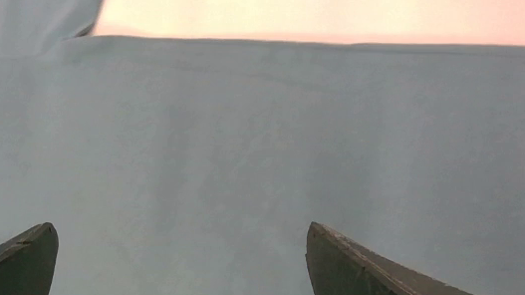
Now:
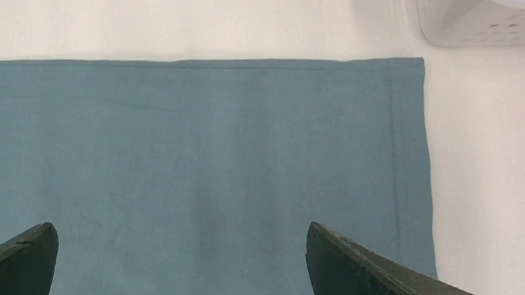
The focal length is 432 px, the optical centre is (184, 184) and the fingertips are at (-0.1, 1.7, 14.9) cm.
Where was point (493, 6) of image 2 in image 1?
out of view
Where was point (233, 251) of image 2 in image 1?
[390, 235]
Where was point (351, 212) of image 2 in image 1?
out of view
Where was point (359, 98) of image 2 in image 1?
out of view
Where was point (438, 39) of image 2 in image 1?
out of view
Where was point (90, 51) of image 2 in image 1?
[268, 31]
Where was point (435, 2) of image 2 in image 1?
out of view
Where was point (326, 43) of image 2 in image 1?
out of view
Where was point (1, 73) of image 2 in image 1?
[186, 49]
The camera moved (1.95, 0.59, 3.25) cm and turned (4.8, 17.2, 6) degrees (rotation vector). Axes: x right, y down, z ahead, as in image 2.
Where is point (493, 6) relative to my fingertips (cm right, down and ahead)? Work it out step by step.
In image 1: out of view, so can't triangulate
Depth by eye ≈ 22.5 cm
Right of the camera ≈ 16.3 cm
Down from the camera ≈ -9.4 cm
From the fingertips = (right, down, depth) − fingertips = (16.3, -9.4, 22.5) − (-0.1, 1.7, 14.9) = (16.4, -11.1, 7.6) cm
Between the fingers? no
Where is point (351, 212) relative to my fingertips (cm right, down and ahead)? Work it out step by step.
In image 1: out of view, so can't triangulate
Depth by eye ≈ 27.4 cm
Right of the camera = (x − centre x) × depth ÷ focal length = (351 − 184) × 27.4 ÷ 432 = 10.6 cm
Down from the camera = (y − centre y) × depth ÷ focal length = (212 − 184) × 27.4 ÷ 432 = 1.8 cm
From the fingertips = (right, down, depth) − fingertips = (10.6, 1.8, 27.4) − (-0.1, 1.7, 14.9) = (10.7, 0.1, 12.5) cm
Between the fingers? no
